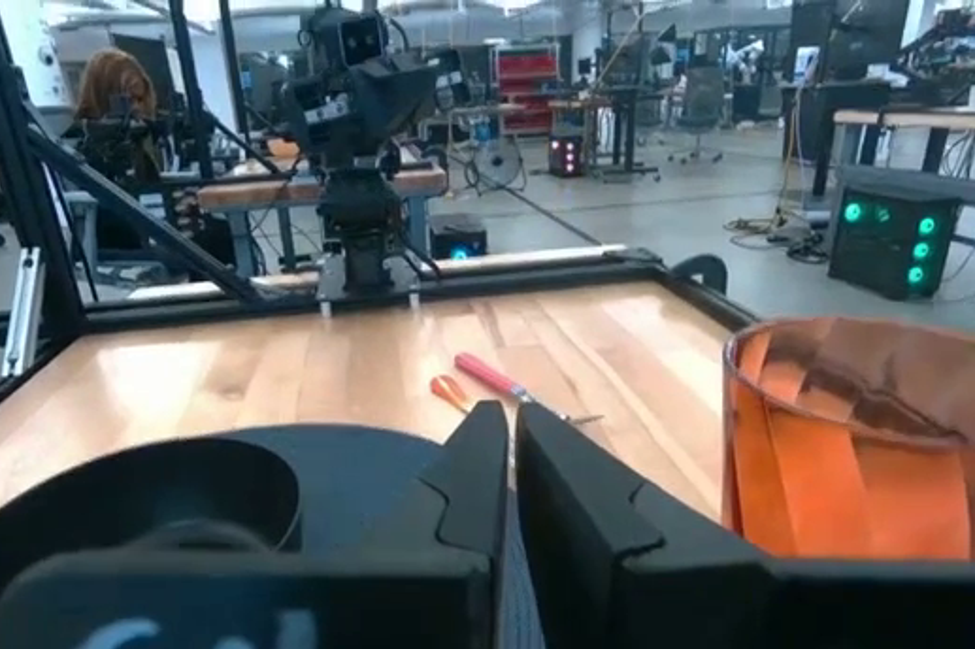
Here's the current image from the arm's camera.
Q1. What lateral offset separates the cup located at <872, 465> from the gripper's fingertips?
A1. 10.4 centimeters right

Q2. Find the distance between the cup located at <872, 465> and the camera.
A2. 16.3 centimeters

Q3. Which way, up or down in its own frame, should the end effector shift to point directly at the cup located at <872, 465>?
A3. down

